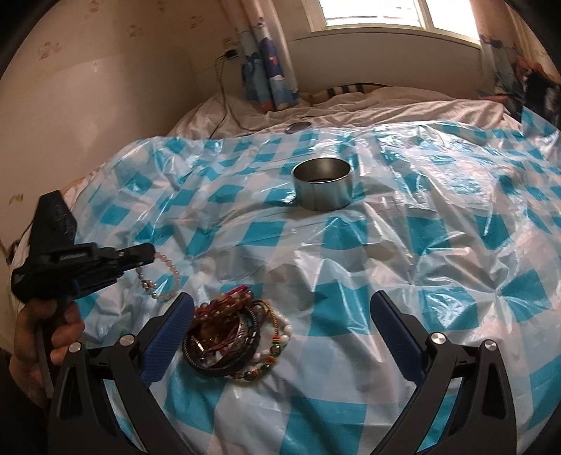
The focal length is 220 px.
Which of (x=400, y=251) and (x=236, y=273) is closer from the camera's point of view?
(x=400, y=251)

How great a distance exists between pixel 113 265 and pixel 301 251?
8.14 inches

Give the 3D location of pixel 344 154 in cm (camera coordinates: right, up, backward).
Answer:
(14.1, 18.3, -45.1)

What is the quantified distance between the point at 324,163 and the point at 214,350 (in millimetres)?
335

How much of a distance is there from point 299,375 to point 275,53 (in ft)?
3.60

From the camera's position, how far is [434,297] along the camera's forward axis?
155mm

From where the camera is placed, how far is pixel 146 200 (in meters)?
0.42

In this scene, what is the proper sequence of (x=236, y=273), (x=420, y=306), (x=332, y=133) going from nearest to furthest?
1. (x=420, y=306)
2. (x=236, y=273)
3. (x=332, y=133)

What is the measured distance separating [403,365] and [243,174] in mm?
450

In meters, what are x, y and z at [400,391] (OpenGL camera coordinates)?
(0.079, -0.104, -0.098)

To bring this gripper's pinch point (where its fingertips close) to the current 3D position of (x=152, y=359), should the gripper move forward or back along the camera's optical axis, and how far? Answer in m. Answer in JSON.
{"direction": "back", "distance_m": 0.068}

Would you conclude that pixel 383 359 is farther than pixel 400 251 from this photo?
No

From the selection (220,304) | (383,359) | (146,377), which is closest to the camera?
(146,377)

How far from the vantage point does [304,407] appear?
114mm

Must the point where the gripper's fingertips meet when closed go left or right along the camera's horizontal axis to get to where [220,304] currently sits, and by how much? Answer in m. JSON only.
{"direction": "left", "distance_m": 0.060}

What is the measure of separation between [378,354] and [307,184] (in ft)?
0.80

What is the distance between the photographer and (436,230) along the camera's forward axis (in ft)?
0.71

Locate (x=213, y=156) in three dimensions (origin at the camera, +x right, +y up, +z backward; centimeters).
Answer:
(-22.1, 25.4, -64.3)

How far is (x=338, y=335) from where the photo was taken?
0.15 metres

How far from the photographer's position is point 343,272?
8.41 inches

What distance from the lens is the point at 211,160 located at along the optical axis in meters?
0.62

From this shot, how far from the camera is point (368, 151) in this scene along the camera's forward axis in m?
0.42

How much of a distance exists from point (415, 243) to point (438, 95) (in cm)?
99.4

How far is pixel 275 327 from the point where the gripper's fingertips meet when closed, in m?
0.06

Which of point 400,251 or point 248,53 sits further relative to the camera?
point 248,53

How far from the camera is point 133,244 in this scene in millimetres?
360

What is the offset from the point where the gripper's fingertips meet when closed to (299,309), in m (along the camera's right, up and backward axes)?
(0.015, -0.034, -0.065)
